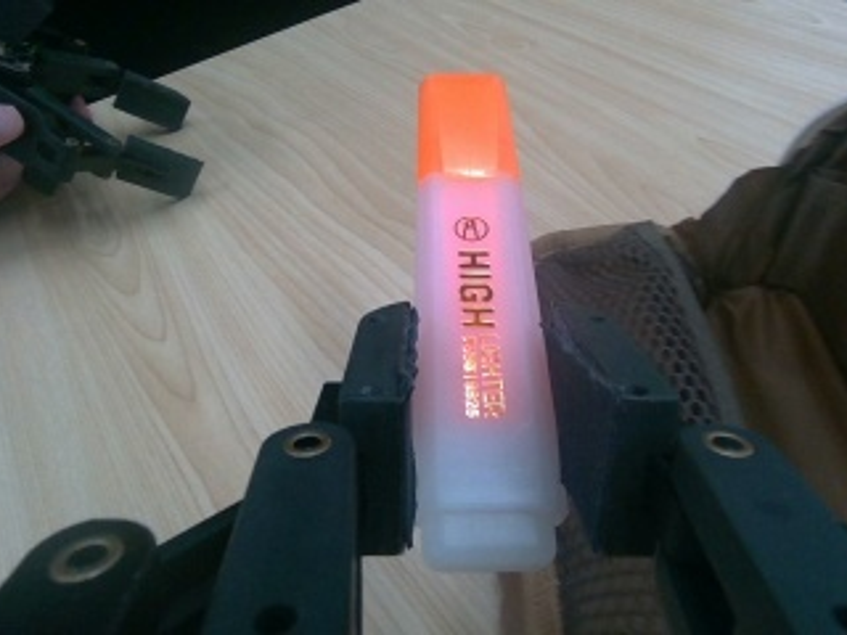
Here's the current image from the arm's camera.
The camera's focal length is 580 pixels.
- Ignore everything else; how wide is the orange highlighter? Tell me briefly.
- Close to 1.9 centimetres.
- How far into the scene is the orange highlighter, counting from the camera? Tell me briefly.
- Around 8.2 centimetres.
